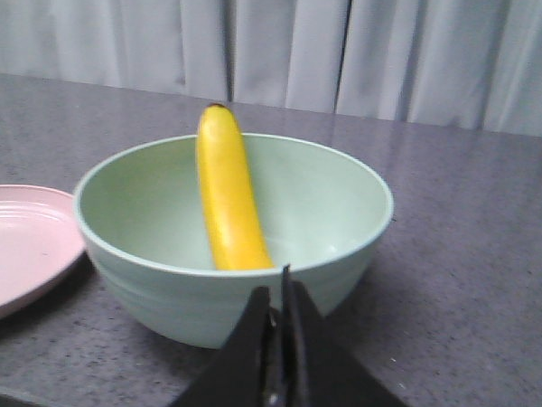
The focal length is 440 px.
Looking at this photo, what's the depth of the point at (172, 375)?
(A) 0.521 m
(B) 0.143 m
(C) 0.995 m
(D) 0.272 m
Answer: D
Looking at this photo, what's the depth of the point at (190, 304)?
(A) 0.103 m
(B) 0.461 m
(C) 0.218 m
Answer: C
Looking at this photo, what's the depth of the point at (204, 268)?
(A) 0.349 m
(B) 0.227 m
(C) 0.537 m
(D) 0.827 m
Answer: A
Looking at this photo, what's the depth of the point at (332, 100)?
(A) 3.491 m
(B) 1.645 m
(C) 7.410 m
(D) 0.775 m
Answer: D
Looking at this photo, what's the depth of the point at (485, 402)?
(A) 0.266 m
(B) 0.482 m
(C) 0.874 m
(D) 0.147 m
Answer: A
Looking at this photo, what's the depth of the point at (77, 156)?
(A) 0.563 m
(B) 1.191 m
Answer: A
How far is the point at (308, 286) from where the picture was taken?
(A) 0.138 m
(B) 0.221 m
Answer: B
